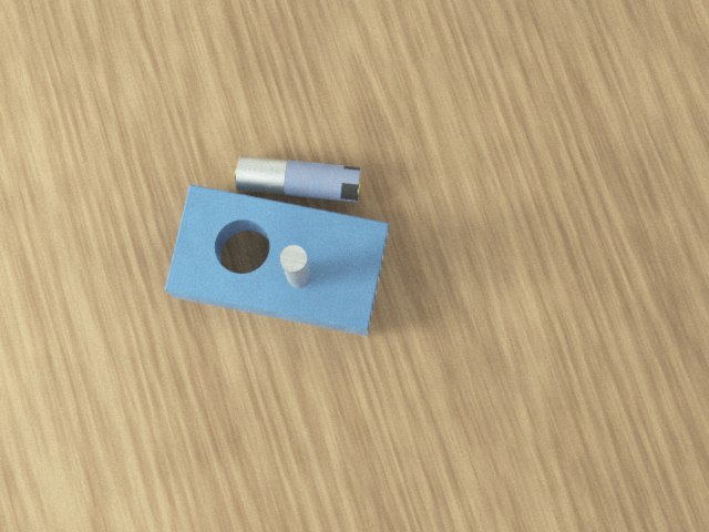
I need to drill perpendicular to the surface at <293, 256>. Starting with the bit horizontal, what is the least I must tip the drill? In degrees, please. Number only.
90
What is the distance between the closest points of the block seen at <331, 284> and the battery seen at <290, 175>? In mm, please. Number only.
4
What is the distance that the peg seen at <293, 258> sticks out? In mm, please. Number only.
38
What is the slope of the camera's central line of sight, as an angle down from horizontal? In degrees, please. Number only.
80
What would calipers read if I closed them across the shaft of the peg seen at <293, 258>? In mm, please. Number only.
9
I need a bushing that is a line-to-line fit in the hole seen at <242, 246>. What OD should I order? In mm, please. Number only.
22
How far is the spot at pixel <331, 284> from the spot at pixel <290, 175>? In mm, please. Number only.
49
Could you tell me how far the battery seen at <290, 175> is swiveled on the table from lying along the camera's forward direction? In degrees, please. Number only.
83
